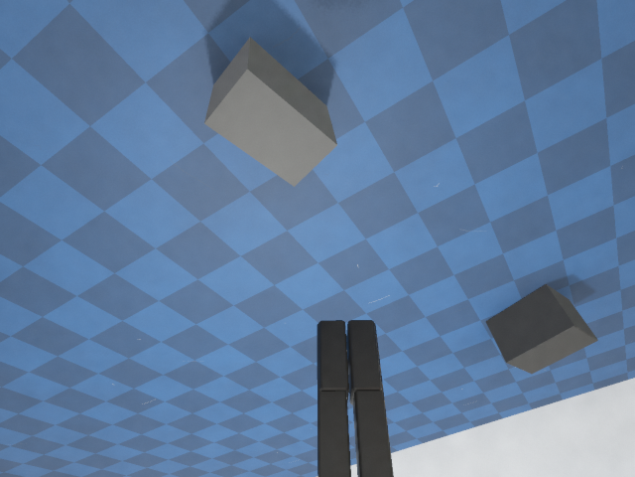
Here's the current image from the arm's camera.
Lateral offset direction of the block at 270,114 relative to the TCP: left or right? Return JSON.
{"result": "left"}
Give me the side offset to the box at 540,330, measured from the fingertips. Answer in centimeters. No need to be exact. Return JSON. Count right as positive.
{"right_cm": 19}
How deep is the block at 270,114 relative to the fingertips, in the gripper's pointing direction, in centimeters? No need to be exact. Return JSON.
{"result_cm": 9}
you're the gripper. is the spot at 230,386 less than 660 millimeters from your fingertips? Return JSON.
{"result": true}
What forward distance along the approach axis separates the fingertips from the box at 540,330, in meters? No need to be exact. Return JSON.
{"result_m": 0.10}
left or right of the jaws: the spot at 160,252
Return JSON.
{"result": "left"}
